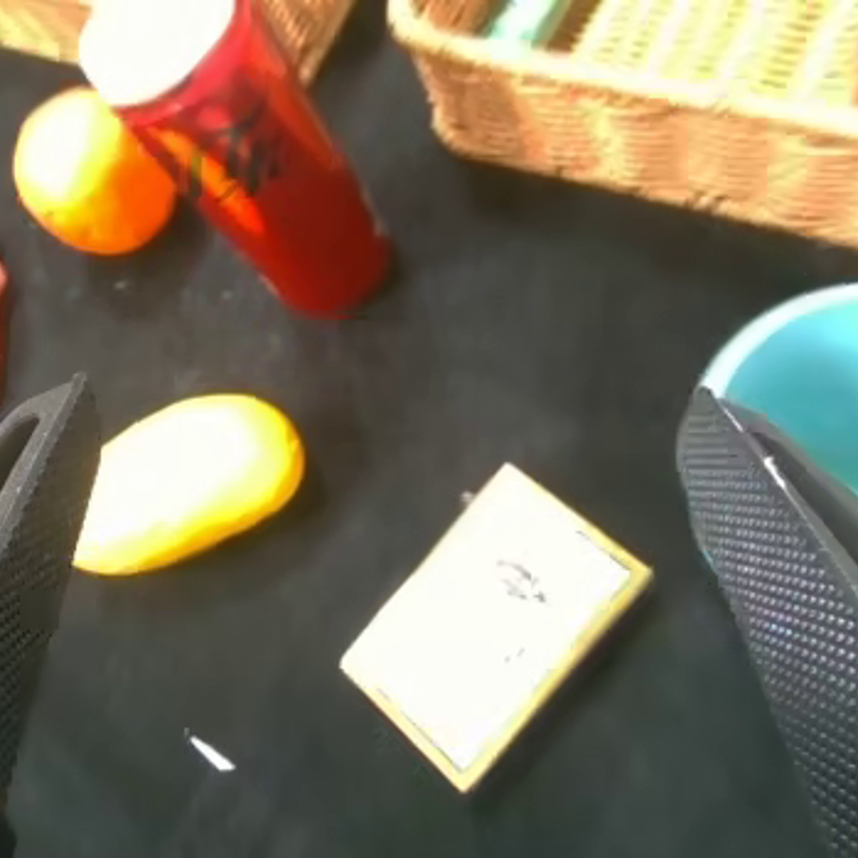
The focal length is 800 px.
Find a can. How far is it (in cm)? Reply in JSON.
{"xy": [190, 70], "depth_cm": 22.9}
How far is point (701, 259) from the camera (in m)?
0.30
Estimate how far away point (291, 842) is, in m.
0.30
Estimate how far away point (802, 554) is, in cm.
9.3
